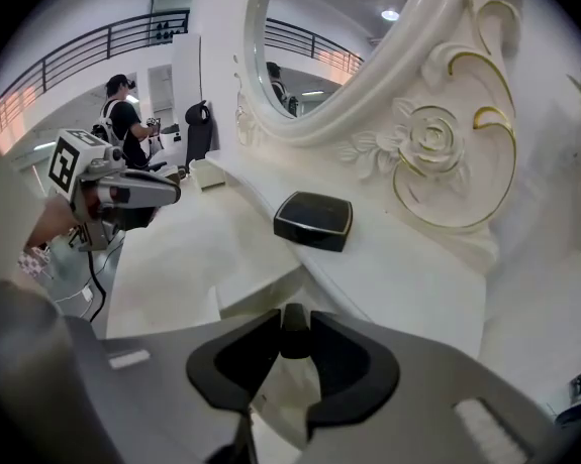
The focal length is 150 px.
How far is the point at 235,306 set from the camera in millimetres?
114

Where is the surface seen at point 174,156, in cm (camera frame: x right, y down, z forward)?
(-109.5, -71.2, 116.9)

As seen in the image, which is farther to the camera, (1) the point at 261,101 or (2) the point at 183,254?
(1) the point at 261,101

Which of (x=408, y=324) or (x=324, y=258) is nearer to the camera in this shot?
(x=408, y=324)

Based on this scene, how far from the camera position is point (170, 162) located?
3.777 feet

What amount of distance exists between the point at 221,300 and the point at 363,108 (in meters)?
0.24

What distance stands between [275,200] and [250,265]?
0.11 m

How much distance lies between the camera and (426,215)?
12.8 cm

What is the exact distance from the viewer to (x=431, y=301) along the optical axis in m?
0.08

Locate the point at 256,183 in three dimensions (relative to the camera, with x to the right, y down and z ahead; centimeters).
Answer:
(-5.6, -8.0, 24.0)

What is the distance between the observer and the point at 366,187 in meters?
0.19

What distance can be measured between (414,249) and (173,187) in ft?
0.96

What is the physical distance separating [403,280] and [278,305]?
129mm

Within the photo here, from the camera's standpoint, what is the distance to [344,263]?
0.11 meters

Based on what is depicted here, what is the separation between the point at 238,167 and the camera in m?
0.32

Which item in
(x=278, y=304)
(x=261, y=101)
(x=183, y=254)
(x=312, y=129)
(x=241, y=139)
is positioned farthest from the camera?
(x=241, y=139)

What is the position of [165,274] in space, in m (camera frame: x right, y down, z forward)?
(-0.204, 0.068, 0.204)

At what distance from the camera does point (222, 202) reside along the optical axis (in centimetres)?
37.8

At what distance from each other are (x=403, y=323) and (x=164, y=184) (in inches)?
11.28

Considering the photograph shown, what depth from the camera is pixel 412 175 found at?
12.7cm

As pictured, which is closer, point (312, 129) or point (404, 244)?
point (404, 244)

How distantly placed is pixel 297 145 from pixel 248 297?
0.26 meters

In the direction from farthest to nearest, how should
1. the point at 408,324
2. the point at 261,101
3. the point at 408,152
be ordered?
1. the point at 261,101
2. the point at 408,152
3. the point at 408,324
